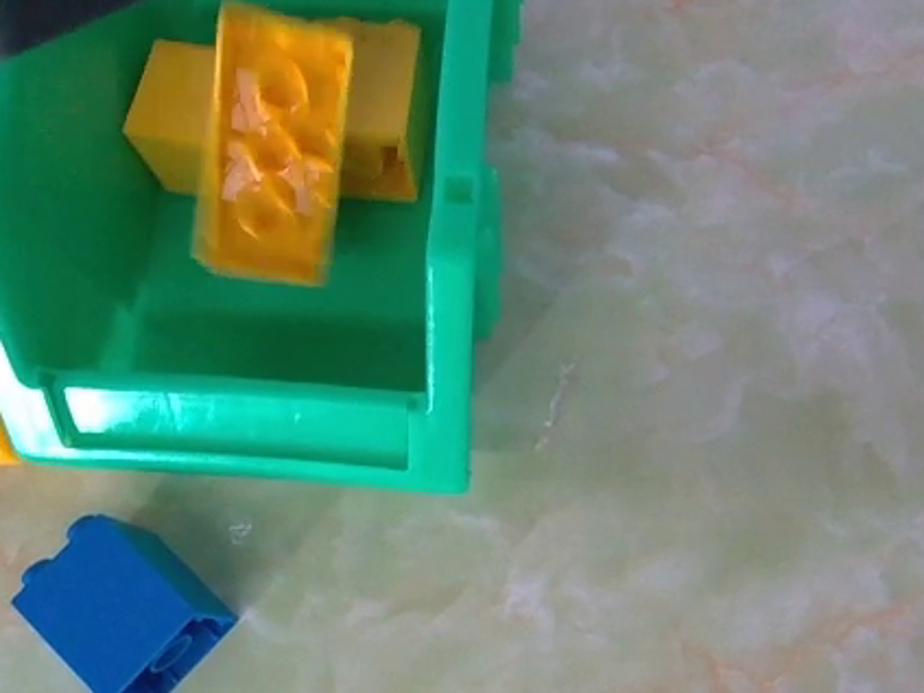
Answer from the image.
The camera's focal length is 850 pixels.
If you scanned the image starting at its left edge, which would you reach last, the yellow lego near (271,165) or the blue lego near (114,602)?
the yellow lego
In this photo, which way should my eyes move to go from the blue lego near (114,602) to the yellow lego near (271,165), left or right?
right
Which of the blue lego near (114,602) or the yellow lego near (271,165) leaves more empty space between itself and the bottom of the image?
the yellow lego
